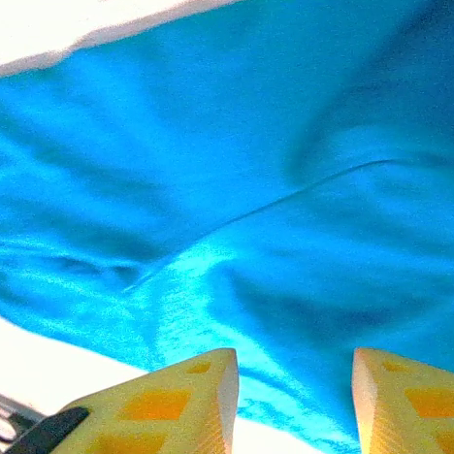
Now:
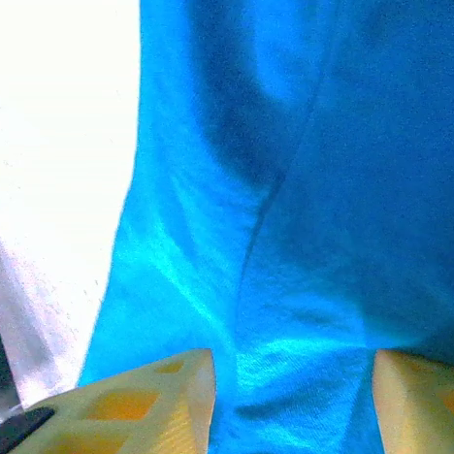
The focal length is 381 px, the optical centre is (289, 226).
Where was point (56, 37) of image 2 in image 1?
out of view
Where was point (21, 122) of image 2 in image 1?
out of view
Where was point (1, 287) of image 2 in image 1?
out of view
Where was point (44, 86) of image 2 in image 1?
out of view
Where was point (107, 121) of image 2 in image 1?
out of view
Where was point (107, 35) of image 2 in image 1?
out of view
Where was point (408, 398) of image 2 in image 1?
on the gripper
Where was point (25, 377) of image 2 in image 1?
out of view
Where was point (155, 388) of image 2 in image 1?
on the gripper
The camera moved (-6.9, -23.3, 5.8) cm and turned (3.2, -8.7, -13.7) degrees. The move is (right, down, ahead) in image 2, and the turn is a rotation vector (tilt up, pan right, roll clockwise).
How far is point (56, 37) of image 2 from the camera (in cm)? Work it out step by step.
In image 1: out of view, so can't triangulate
Estimated depth ≈ 17.7 cm
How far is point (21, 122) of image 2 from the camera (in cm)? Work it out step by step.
In image 1: out of view, so can't triangulate
Estimated depth ≈ 24.3 cm
